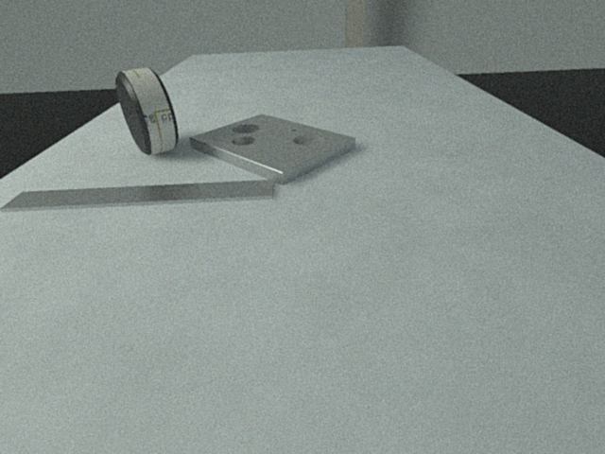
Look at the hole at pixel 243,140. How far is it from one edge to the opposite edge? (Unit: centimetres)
Around 3 cm.
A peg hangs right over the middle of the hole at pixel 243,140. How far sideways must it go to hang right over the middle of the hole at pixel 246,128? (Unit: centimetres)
Around 4 cm.
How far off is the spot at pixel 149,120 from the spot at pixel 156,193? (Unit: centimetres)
Around 8 cm.
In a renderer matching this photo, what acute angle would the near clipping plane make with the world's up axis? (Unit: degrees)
Around 34 degrees.
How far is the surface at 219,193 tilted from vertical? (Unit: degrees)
Around 89 degrees.
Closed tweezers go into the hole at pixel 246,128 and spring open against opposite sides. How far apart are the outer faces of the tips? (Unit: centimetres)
Around 3 cm.
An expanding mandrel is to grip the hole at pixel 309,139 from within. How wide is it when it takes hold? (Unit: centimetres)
Around 3 cm.
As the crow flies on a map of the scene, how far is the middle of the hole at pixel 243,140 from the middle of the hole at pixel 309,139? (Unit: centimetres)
Around 7 cm.
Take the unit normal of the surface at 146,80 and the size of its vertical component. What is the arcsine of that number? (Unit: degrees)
Around 57 degrees.
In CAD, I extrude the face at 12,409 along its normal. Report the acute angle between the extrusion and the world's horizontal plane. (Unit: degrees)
Around 90 degrees.
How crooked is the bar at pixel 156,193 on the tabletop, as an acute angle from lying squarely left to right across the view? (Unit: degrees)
Around 2 degrees.
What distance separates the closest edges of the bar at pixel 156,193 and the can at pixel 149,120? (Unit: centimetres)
Around 6 cm.
